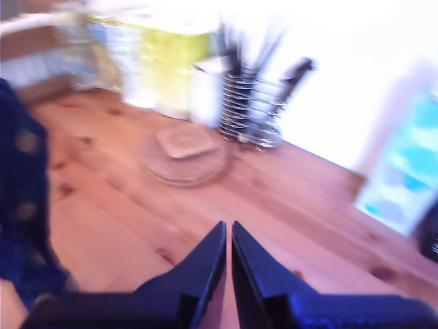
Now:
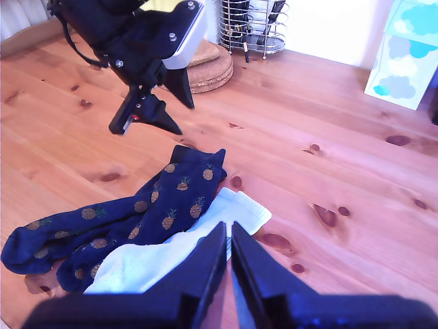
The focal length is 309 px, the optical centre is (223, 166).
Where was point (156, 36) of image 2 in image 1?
moved
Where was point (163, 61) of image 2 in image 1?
moved
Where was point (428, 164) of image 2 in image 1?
hidden
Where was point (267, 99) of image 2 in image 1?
[255, 203]
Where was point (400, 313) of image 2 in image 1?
on the gripper
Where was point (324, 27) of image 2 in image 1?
[320, 129]
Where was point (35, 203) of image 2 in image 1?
out of view
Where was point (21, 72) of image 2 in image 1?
hidden
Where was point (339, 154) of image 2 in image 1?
[323, 288]
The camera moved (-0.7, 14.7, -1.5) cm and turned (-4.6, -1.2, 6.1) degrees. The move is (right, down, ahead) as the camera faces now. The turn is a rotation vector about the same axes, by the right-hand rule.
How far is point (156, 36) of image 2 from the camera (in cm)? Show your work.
Match in image 1: it moved, so can't triangulate
Estimated depth ≈ 28.9 cm
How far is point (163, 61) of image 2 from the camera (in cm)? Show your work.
Match in image 1: it moved, so can't triangulate
Estimated depth ≈ 29.1 cm
